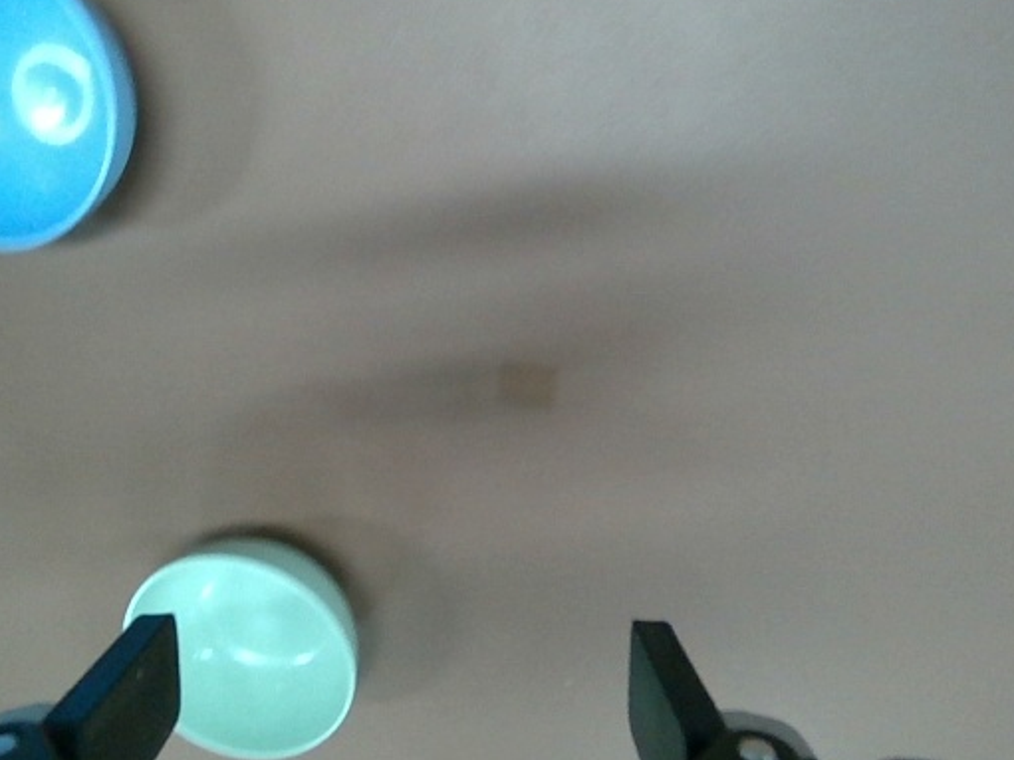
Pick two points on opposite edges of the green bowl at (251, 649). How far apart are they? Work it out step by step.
Physical span ≈ 12.7 cm
Edges: (202, 548), (304, 752)
Span in the image = √((304 - 202)² + (752 - 548)²) = 228 px
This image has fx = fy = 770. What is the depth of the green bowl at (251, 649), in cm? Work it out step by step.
Depth = focal length · physical span / span in the image = 770 · 12.7 / 228 = 42.9 cm
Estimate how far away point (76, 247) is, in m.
0.417
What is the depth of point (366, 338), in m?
0.410
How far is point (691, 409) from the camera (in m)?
0.397
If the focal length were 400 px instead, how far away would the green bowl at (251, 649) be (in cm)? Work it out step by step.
Depth = focal length · physical span / span in the image = 400 · 12.7 / 228 = 22.3 cm
